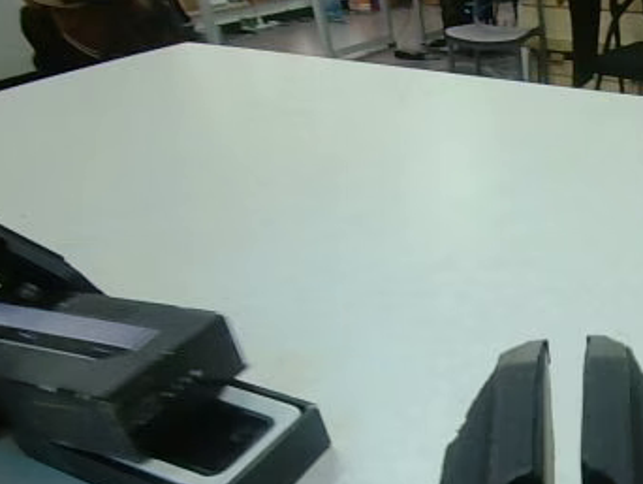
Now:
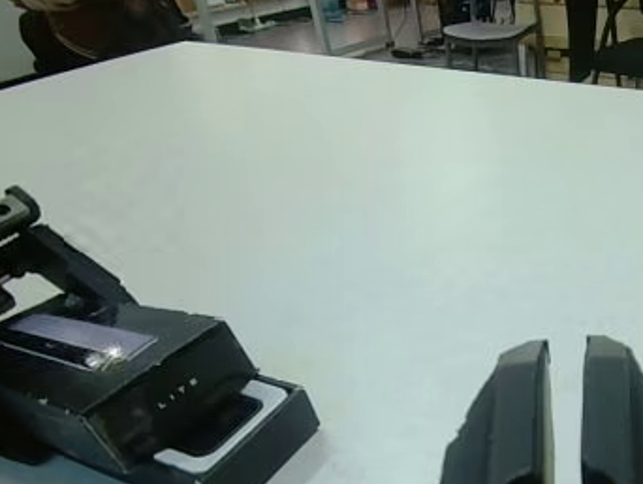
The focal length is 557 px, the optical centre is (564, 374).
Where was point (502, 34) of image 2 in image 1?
[505, 37]
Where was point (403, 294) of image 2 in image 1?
[412, 306]
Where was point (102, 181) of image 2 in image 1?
[106, 185]
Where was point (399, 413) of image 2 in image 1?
[410, 430]
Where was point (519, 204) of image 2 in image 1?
[528, 213]
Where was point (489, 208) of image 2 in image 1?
[497, 216]
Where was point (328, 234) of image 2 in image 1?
[335, 242]
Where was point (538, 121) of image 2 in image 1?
[545, 127]
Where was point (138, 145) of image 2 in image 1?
[141, 149]
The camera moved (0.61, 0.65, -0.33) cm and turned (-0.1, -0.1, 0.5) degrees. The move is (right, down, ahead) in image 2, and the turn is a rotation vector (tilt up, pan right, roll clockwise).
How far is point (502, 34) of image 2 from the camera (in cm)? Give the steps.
Match in image 1: (505, 37)
Lens distortion: small
Without the rotation = (505, 37) rotated by (0.1, 0.1, -0.5) degrees = (503, 36)
Shift in y = 36 - 34 = 2 px, too small to triangulate
Estimated depth ≈ 237.8 cm
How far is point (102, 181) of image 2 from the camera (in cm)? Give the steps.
Match in image 1: (106, 185)
Lens distortion: small
Without the rotation = (106, 185) rotated by (0.1, 0.1, -0.5) degrees = (106, 188)
Shift in y = 188 - 181 = 7 px, too small to triangulate
Estimated depth ≈ 43.4 cm
